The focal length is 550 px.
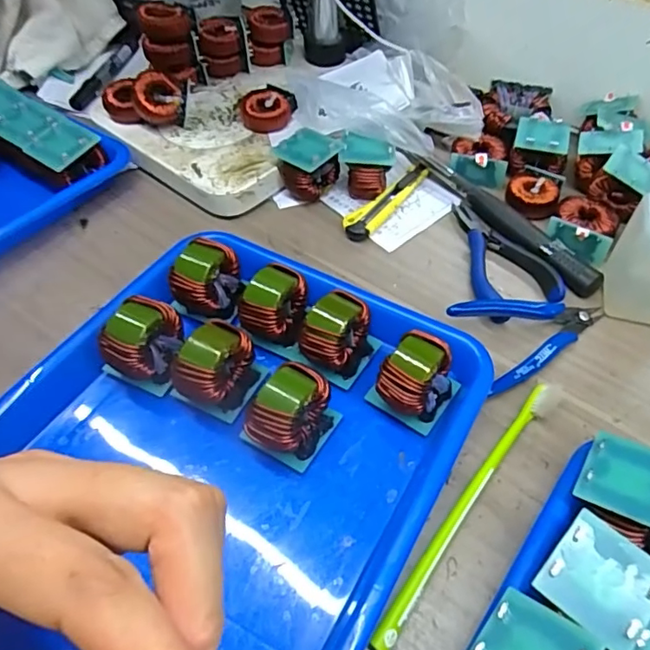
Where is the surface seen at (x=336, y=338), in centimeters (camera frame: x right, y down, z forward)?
(0.9, 0.8, 33.7)

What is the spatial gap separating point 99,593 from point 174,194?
43.1 centimetres

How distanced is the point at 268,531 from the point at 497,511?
0.433 feet

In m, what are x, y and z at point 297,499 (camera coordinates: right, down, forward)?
(-0.014, 0.101, 0.319)

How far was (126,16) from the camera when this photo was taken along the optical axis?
65.7cm

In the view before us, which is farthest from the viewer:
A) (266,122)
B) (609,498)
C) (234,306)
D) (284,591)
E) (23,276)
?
(266,122)

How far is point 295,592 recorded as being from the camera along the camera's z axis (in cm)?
28.9

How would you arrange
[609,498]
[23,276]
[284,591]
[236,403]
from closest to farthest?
[609,498], [284,591], [236,403], [23,276]

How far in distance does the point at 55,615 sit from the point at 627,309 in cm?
39.2

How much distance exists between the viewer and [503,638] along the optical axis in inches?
9.23

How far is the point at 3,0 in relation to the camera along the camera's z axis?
0.59 m

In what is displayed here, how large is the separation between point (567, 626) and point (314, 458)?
0.16 metres

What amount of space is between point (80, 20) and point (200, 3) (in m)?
0.13

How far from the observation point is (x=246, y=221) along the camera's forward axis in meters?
0.47

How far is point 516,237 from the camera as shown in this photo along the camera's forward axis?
434mm

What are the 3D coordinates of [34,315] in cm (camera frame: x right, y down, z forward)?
(-20.7, -0.7, 42.1)

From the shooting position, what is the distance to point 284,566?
298mm

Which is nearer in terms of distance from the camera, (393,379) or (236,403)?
(393,379)

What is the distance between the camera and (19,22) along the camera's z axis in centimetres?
61.8

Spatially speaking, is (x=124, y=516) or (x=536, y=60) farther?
(x=536, y=60)

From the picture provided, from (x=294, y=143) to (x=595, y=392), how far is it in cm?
31.0

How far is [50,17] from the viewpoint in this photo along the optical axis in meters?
0.62

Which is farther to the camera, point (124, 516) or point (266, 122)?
point (266, 122)
